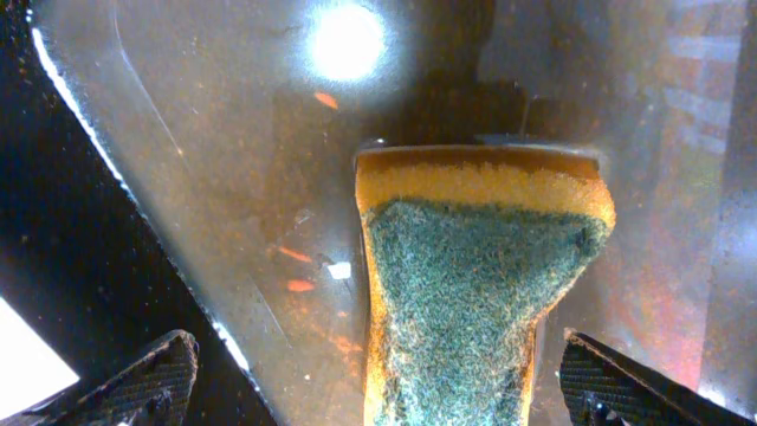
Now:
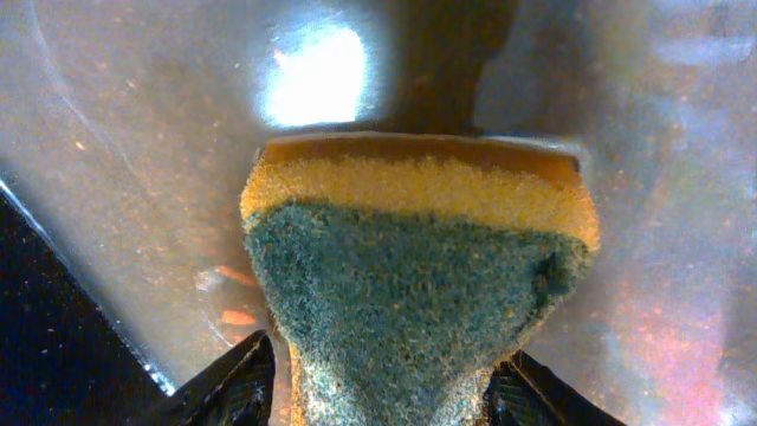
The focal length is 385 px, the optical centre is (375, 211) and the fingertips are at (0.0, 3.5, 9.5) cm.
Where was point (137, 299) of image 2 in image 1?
[212, 269]
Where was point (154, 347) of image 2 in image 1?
[221, 308]
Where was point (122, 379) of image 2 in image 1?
[196, 332]
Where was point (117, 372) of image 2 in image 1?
[193, 327]
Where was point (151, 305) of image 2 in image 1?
[223, 274]
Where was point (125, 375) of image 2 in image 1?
[198, 330]
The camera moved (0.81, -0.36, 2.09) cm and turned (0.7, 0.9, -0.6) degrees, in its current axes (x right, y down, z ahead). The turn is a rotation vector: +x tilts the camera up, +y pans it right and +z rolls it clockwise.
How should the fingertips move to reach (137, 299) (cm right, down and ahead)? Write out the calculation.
Match in image 1: (212, 269)
Lens distortion: small
Without the rotation = (212, 269) rotated by (-0.7, -0.9, 0.6) degrees = (204, 272)
Disparity in x = 204 - 137 = 67 px
Pixels from centre = 204 - 375 = -171 px
Depth = (focal length * move right - pixels from centre * move ahead) / disparity = (385 * 0.81 - (-171) * 2.09) / 67 = (311.85 - (-357.39)) / 67 = 669.24 / 67 = 10.0 cm
Right of the camera = (x - centre x) * depth / focal length = (137 - 375) * 10.0 / 385 = -6.2 cm
Down from the camera = (y - centre y) * depth / focal length = (299 - 211) * 10.0 / 385 = 2.3 cm
Offset = (right, down, depth) - fingertips = (-6.2, 2.3, 10.0) - (0.0, 3.5, 9.5) = (-6.2, -1.2, 0.5) cm
Between the fingers? no
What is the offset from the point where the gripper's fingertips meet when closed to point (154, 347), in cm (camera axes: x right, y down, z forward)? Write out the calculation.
Match in image 1: (221, 308)
Lens distortion: small
Without the rotation = (221, 308) rotated by (-0.7, -0.9, 0.6) degrees = (212, 312)
Disparity in x = 212 - 154 = 58 px
Pixels from centre = 212 - 375 = -163 px
Depth = (focal length * move right - pixels from centre * move ahead) / disparity = (385 * 0.81 - (-163) * 2.09) / 58 = (311.85 - (-340.67)) / 58 = 652.52 / 58 = 11.3 cm
Right of the camera = (x - centre x) * depth / focal length = (154 - 375) * 11.3 / 385 = -6.5 cm
Down from the camera = (y - centre y) * depth / focal length = (347 - 211) * 11.3 / 385 = 4.0 cm
Offset = (right, down, depth) - fingertips = (-6.5, 4.0, 11.3) - (0.0, 3.5, 9.5) = (-6.5, 0.5, 1.8) cm
Between the fingers? no
